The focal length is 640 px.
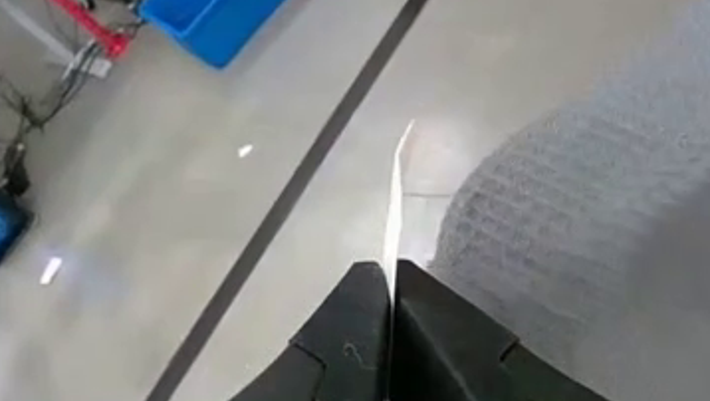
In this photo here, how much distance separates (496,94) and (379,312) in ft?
5.073

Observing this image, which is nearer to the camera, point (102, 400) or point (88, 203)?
point (102, 400)

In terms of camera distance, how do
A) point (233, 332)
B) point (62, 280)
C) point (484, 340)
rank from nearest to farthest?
point (484, 340) < point (233, 332) < point (62, 280)

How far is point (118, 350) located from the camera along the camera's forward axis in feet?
5.835

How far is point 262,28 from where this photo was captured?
7.493ft

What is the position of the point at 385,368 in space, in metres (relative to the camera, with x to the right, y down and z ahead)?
(0.004, 0.020, 0.079)

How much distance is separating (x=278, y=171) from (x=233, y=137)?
29.0cm

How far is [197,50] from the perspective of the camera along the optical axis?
2.253 metres

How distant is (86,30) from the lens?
2.927 metres

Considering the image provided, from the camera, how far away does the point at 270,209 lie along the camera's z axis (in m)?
1.771

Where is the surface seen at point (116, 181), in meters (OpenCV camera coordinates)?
(-0.862, -0.068, 2.252)

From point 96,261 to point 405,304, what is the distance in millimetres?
2155

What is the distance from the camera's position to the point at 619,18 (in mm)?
1497

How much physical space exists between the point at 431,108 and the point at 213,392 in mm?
886

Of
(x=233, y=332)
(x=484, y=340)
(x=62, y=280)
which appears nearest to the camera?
(x=484, y=340)

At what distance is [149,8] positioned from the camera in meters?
2.404

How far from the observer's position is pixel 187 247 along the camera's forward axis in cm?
185.8

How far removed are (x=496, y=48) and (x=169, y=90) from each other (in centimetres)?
130.2

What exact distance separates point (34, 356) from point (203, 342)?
704mm

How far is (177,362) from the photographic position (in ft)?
5.408

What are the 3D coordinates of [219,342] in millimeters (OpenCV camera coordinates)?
(-345, 357, 1606)

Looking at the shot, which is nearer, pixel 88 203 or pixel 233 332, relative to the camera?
pixel 233 332

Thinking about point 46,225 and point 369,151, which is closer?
point 369,151
